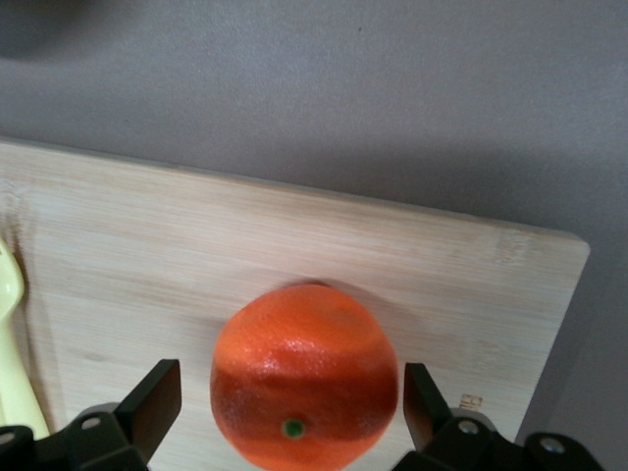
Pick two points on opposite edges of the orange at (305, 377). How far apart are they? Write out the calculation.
Physical span ~ 7.1 cm
Opposite edges: (211, 377), (397, 377)
Span in the image = 397 - 211 = 186 px
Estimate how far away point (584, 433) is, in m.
0.200
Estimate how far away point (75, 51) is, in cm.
17.0
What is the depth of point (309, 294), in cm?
15.2
